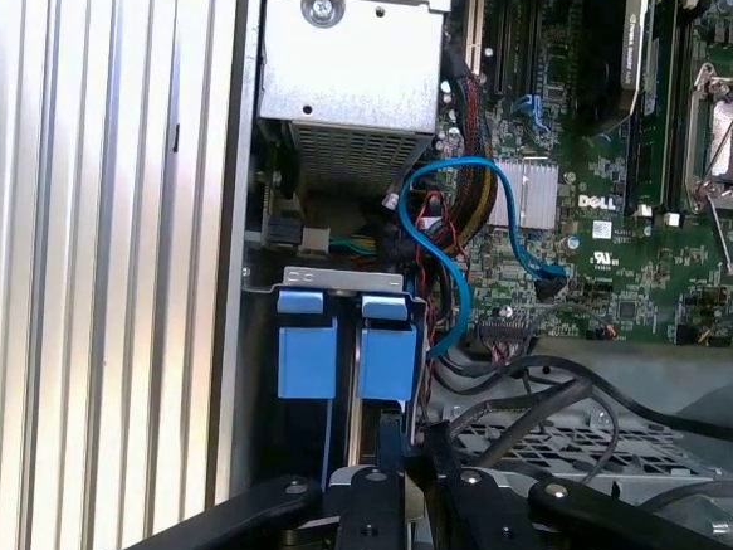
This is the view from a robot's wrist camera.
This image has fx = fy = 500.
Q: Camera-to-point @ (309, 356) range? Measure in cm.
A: 18.1 cm
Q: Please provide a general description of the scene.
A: The photo looks into an opened desktop computer, with a metal power supply housing at the top, a green circuit board at the right and a drive area with blue tabs near the centre. Several cables run between the parts, and a ridged, light metallic surface lies along the left side. Black gripper parts reach in from the bottom edge.
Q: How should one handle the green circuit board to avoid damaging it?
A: It should be held by its edges after discharging any static electricity, without touching its components.
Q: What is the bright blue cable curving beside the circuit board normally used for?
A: Such a cable is normally used to carry data between a drive and the motherboard.
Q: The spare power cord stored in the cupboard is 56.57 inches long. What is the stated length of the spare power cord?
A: 56.57 inches
